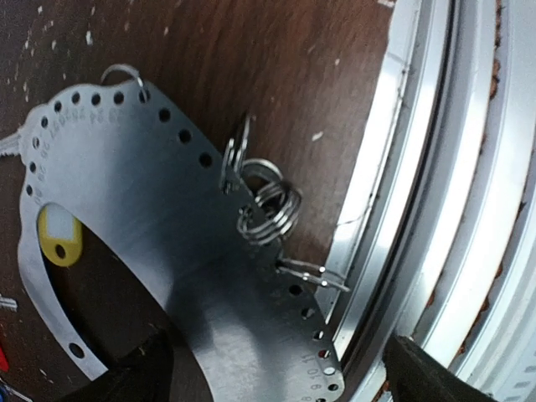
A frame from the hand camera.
Give me the fingertip distance to the yellow-tagged key located at <60, 229>. (in cm) No need to be exact. Return JSON. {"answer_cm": 10}
